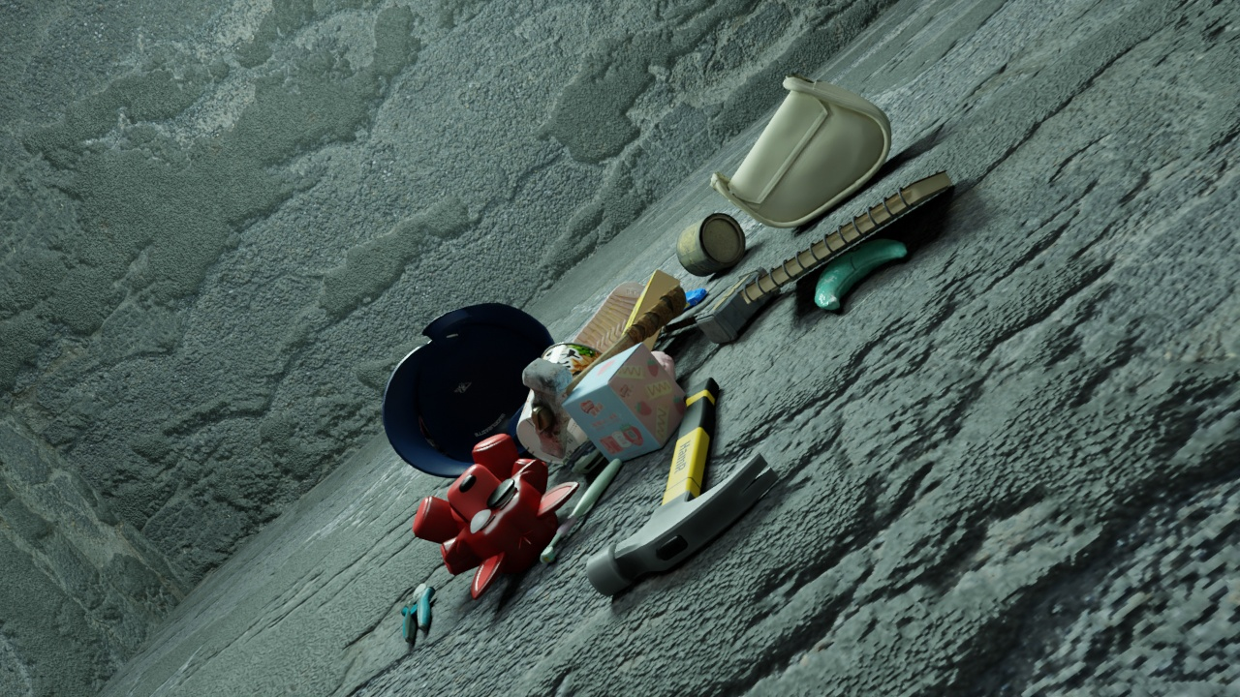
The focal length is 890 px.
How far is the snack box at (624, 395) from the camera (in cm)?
98.5
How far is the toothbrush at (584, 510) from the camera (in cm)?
93.4
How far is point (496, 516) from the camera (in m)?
0.913
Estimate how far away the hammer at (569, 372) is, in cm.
111.1
